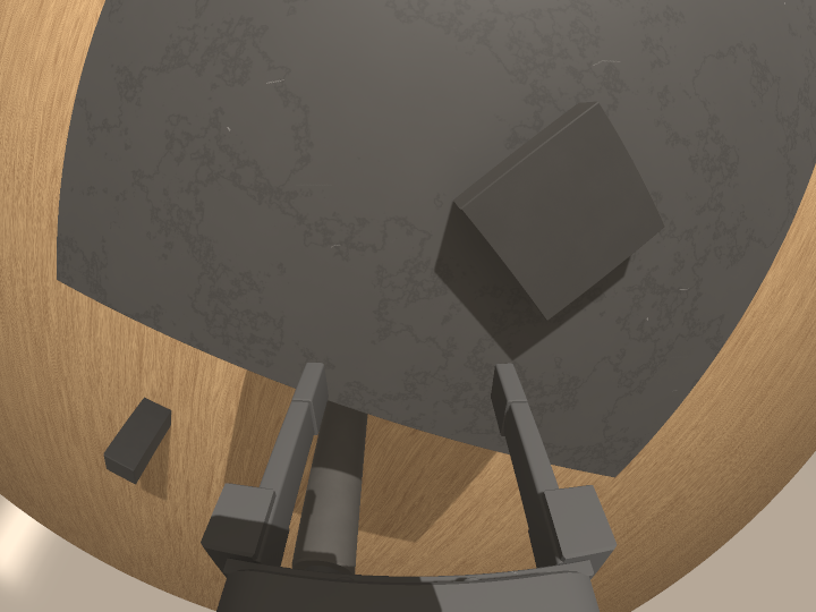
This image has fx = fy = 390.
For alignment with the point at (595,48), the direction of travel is right.
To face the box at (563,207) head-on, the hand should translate 9.7 cm right and 7.8 cm up.
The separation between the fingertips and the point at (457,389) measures 13.8 cm.
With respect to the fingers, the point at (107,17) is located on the left.
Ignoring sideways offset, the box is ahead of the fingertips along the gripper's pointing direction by 7.1 cm.
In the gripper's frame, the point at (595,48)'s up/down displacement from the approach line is 19.3 cm up.
